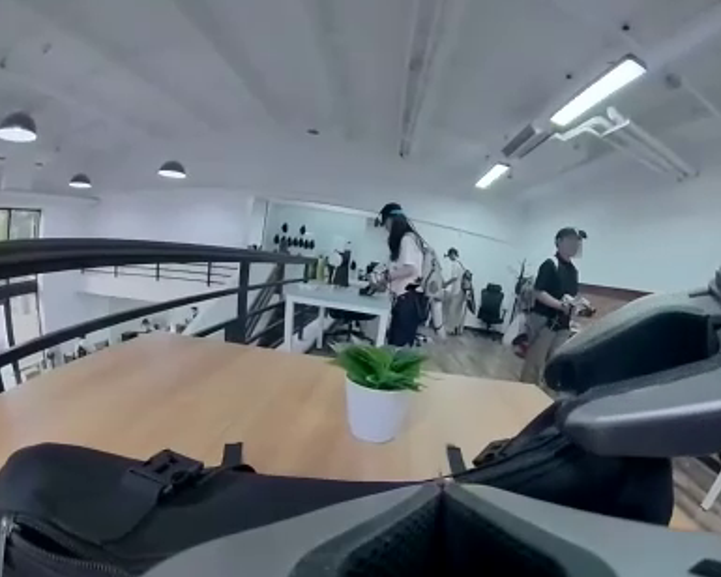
Question: closest to cam between the spot at pixel [304, 467] and the spot at pixel [609, 293]?
A. the spot at pixel [304, 467] B. the spot at pixel [609, 293]
Answer: A. the spot at pixel [304, 467]

Question: How much distance separates the camera from the spot at pixel [667, 205]?
A. 1.97 meters B. 1.03 meters
Answer: A. 1.97 meters

Question: Can you tell if the spot at pixel [444, 175] is closer to the camera than the spot at pixel [660, 195]?
A. No B. Yes
Answer: A. No

Question: Give the 3D distance separating the spot at pixel [304, 467] and the spot at pixel [660, 195].
A. 1.95 meters B. 4.03 meters
Answer: B. 4.03 meters

Question: Compute the norm of the vector from the spot at pixel [525, 523] to the spot at pixel [652, 257].
A. 7.05 meters B. 1.07 meters C. 2.01 meters D. 3.76 meters
Answer: D. 3.76 meters

